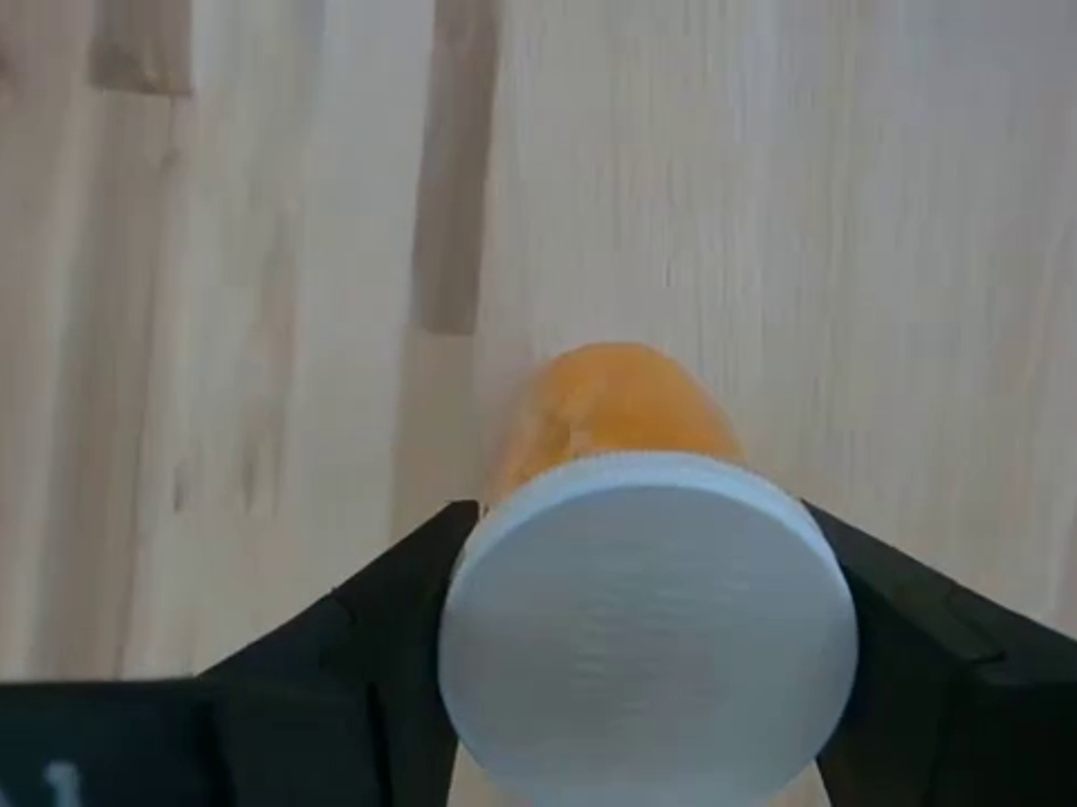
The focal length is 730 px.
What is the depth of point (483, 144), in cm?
30.0
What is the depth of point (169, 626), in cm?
28.1
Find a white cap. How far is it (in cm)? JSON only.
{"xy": [651, 631], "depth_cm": 7.7}
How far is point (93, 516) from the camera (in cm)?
27.8
